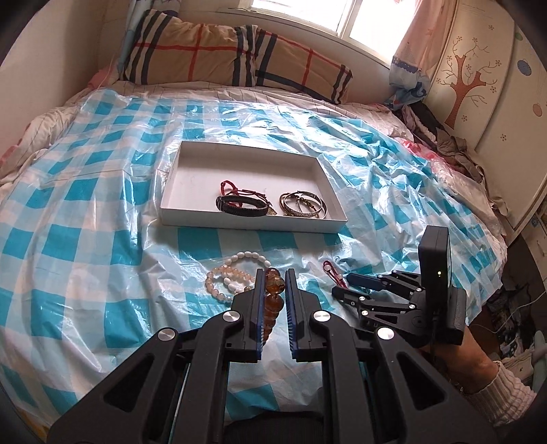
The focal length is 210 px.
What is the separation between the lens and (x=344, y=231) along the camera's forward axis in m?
0.356

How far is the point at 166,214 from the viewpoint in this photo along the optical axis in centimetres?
25.6

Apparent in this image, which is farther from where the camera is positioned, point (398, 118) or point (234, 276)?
point (398, 118)

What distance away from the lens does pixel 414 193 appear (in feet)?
1.604

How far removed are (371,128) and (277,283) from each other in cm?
85.3

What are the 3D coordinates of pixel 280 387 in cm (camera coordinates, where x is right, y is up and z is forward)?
(0.8, -14.8, 14.6)

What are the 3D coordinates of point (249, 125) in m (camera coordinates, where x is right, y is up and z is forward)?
(-0.069, 0.292, 0.583)

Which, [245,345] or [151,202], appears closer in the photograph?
[245,345]

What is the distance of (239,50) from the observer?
0.711 m

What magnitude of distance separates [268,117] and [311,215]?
0.460 meters

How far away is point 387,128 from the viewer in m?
0.917

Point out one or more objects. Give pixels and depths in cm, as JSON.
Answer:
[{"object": "white cardboard tray", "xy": [253, 224], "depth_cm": 29.9}]

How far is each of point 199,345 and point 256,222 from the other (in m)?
0.240

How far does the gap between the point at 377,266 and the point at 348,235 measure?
7.5cm

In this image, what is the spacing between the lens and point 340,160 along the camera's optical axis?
1.692ft

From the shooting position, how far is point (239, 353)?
65mm

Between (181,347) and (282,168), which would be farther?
(282,168)

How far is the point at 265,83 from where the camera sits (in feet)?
2.824
